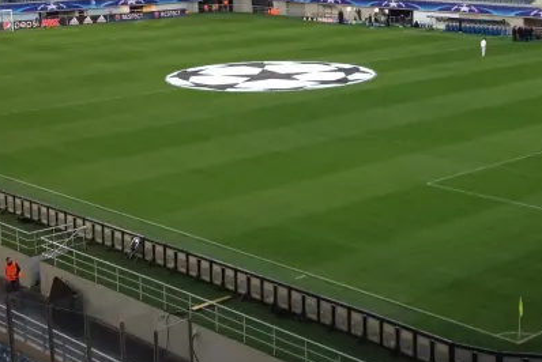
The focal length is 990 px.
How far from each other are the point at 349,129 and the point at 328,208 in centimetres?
884

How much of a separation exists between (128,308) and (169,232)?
3.99 m

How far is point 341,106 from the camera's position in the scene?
37.0 meters

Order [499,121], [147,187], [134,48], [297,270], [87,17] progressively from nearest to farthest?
[297,270] → [147,187] → [499,121] → [134,48] → [87,17]

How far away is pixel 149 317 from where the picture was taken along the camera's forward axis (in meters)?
19.1

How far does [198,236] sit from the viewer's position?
2319 centimetres

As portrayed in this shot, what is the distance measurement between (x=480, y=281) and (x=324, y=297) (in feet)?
11.5

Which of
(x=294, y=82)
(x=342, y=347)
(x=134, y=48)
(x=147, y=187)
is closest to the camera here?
(x=342, y=347)

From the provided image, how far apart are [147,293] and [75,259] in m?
2.14

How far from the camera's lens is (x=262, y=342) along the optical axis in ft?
57.9

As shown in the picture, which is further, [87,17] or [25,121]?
[87,17]

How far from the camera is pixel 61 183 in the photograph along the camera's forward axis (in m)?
27.9

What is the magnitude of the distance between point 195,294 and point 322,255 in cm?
319

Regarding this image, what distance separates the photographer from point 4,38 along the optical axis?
6224cm

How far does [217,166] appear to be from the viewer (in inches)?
1144

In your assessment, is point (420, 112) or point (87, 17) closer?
point (420, 112)

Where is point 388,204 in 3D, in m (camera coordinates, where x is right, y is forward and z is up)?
(2.97, 24.77, -0.60)

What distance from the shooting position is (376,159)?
2911 cm

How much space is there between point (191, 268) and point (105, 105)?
1922 centimetres

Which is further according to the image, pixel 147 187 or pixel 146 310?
pixel 147 187

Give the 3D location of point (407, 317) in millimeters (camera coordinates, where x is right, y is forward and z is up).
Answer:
(2538, 18241, -2531)

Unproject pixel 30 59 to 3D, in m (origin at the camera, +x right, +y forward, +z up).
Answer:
(-12.48, 52.53, 6.39)

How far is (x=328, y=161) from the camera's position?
1145 inches
